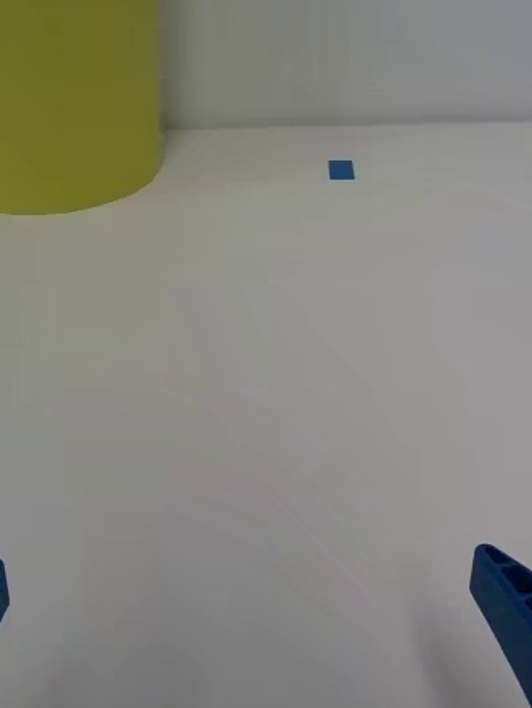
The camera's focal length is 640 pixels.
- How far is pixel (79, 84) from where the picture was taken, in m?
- 0.402 metres
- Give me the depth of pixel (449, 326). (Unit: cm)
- 32.8 centimetres
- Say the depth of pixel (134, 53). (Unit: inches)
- 16.7 inches
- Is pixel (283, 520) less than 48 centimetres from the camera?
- yes
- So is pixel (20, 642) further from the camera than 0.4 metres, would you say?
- no
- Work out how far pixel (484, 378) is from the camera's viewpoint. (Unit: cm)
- 29.4 centimetres
